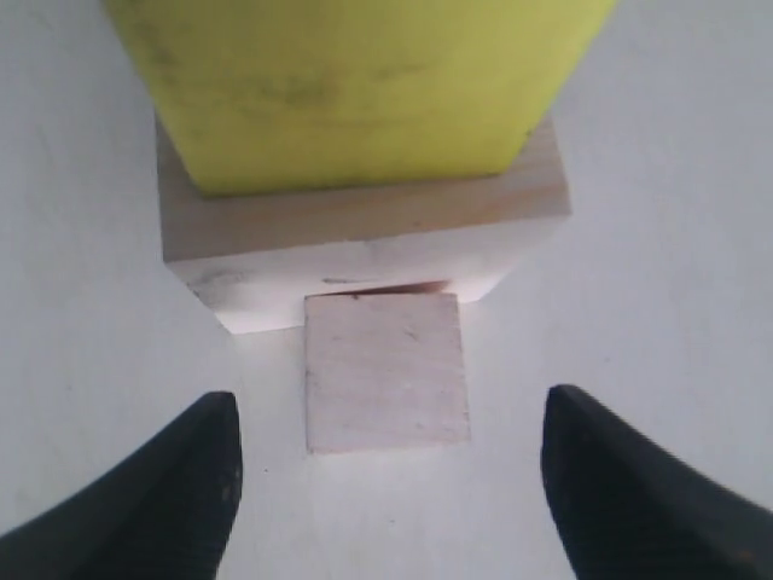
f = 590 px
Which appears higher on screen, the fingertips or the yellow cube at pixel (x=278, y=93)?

the yellow cube at pixel (x=278, y=93)

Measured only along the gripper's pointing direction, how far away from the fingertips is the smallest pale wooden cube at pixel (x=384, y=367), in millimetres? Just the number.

27

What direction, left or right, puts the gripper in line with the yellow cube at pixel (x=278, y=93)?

left

